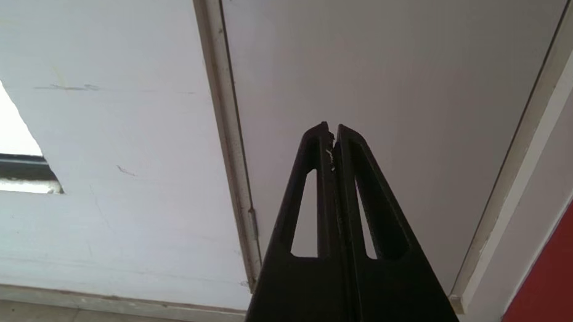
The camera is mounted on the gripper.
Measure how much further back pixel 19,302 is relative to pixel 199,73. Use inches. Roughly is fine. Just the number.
25
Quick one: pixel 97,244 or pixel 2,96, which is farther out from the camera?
pixel 97,244
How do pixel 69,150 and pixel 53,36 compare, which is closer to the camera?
pixel 53,36
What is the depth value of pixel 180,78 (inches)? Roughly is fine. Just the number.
27
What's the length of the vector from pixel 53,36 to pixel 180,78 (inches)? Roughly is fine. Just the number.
9
